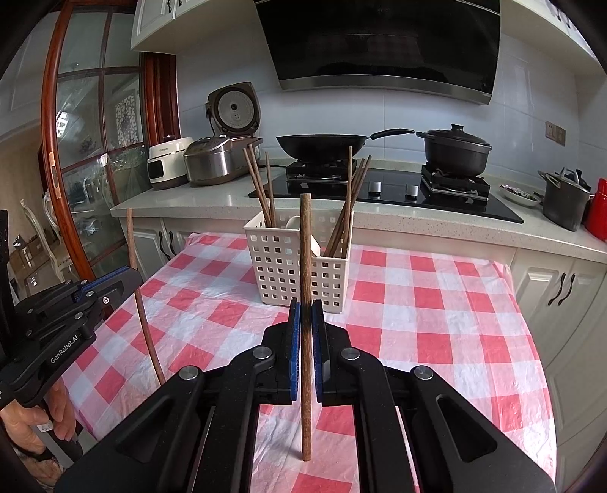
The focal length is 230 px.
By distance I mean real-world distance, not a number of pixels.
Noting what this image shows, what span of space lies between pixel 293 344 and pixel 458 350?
318 mm

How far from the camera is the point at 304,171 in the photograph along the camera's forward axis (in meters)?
0.735

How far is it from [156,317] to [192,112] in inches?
49.40

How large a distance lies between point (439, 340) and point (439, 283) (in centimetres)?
15.0

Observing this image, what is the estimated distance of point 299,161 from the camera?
76.2 cm

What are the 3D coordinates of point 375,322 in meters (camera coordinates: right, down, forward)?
(0.111, 0.113, 0.348)

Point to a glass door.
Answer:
(87, 152)

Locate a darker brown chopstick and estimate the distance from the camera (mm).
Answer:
[305,243], 118 mm

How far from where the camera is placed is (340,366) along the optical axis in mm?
77

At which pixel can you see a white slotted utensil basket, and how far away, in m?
[281,266], 0.347 m

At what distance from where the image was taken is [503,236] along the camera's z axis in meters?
0.407

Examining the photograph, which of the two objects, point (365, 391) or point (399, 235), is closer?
point (365, 391)

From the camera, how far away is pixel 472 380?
222mm

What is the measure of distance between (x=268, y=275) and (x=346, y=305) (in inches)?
5.57

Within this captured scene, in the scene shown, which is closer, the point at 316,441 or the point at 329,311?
the point at 316,441

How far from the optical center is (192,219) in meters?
0.691

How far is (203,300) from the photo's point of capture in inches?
16.18

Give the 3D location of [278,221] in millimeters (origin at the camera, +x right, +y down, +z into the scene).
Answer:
(-45, -51, 397)

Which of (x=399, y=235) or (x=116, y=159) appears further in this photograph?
(x=116, y=159)

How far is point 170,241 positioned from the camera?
78.7cm
